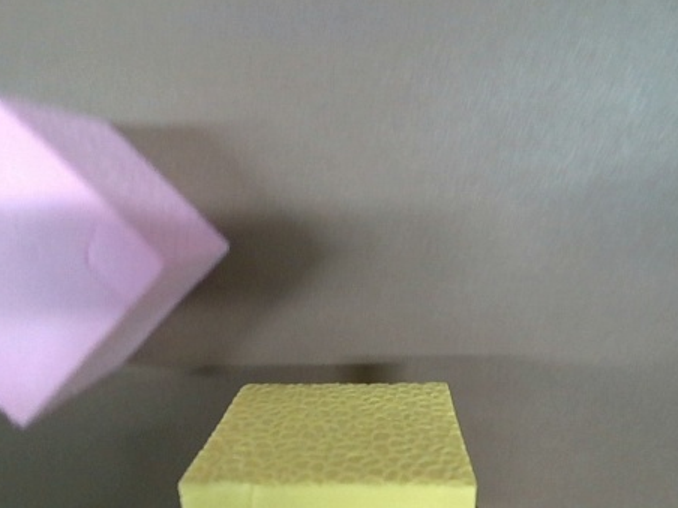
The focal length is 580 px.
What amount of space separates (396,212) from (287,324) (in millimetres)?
56

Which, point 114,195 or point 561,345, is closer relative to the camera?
point 114,195

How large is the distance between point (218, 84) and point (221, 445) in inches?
4.83

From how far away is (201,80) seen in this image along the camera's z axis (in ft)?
0.661

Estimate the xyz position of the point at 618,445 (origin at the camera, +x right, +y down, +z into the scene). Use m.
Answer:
(0.103, 0.071, 0.202)

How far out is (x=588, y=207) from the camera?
7.60 inches

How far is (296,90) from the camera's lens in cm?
19.9

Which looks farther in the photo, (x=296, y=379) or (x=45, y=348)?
(x=296, y=379)

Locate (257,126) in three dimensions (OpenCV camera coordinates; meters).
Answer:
(-0.027, -0.043, 0.202)

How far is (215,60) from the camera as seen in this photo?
0.200 meters

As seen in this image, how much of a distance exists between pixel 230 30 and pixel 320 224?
0.069 meters

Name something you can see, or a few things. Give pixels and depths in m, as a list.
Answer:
- bench (572, 161): 0.192 m
- pink foam cube (39, 256): 0.154 m
- matte yellow foam cube (327, 481): 0.113 m

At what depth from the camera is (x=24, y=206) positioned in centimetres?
15.3

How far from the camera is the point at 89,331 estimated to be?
0.155 metres

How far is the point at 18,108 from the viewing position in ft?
0.514

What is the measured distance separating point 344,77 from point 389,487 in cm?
13.5

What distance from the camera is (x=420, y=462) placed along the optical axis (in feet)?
0.391

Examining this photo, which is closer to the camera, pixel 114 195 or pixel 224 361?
pixel 114 195
